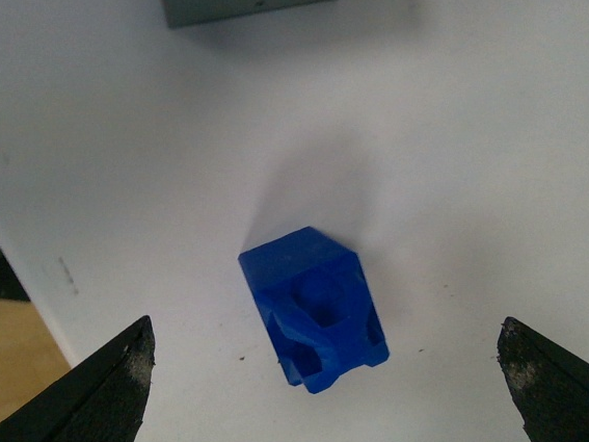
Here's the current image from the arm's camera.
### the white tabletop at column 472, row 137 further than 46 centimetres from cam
no

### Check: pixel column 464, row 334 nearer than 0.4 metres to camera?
yes

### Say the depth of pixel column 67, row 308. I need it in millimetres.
I'd say 209 millimetres.

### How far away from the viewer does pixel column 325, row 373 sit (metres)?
Approximately 0.148 metres.

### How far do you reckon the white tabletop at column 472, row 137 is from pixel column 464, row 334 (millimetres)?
I'd say 127 millimetres.

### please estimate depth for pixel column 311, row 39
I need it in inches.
Roughly 8.8 inches.

